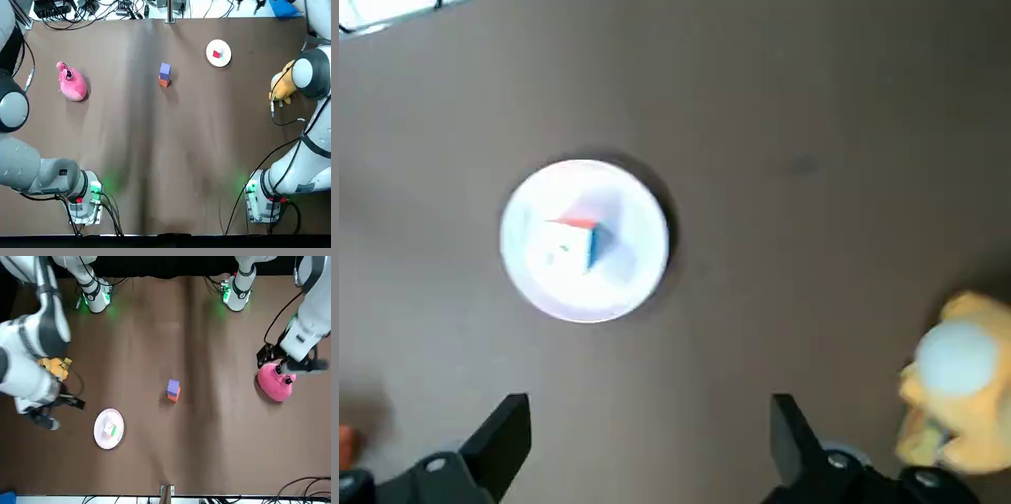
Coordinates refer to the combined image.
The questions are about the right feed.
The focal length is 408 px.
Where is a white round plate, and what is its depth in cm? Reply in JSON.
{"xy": [633, 278], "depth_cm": 47.2}
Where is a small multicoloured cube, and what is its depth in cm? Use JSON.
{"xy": [575, 242], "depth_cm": 42.4}
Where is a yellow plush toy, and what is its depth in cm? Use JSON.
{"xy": [960, 389], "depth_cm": 38.7}
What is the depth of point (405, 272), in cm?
48.1
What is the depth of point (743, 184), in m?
0.462
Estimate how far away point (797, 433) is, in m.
0.113
